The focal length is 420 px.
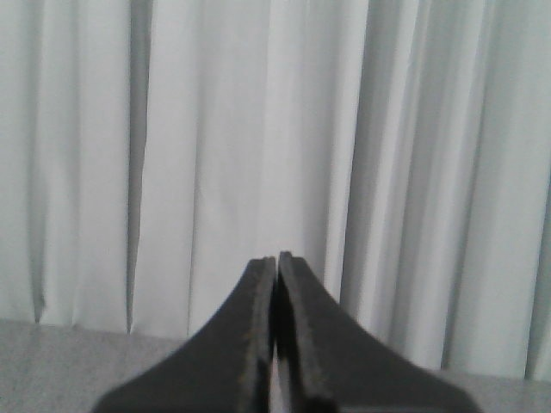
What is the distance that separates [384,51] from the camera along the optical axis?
678 millimetres

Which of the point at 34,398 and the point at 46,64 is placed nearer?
the point at 34,398

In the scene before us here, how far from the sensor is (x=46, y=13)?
0.625m

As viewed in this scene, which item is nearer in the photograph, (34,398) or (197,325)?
(34,398)

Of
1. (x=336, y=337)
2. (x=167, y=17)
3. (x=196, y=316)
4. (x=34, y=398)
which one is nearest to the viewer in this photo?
(x=336, y=337)

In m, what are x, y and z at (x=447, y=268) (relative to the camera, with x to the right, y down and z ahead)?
(0.275, 0.132, 0.684)

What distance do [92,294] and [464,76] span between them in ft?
2.191

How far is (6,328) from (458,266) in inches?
27.85

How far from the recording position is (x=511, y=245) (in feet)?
2.251

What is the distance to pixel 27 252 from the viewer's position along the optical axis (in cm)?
65.0

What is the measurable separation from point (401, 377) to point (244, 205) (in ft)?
2.009

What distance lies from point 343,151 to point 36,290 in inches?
20.58

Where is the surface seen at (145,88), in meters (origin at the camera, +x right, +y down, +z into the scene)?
(-0.200, -0.152, 0.650)

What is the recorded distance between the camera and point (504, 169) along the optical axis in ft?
2.271

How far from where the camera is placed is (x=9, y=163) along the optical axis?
2.104 ft

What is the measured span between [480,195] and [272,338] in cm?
69.8

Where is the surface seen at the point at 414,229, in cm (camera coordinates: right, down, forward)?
(23.0, 7.0, 70.5)

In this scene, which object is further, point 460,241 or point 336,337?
point 460,241

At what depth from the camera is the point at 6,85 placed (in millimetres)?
632

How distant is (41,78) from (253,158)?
0.336m

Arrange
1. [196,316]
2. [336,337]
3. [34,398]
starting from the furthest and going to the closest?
1. [196,316]
2. [34,398]
3. [336,337]

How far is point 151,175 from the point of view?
63.8 centimetres

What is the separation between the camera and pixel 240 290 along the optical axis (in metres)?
0.096
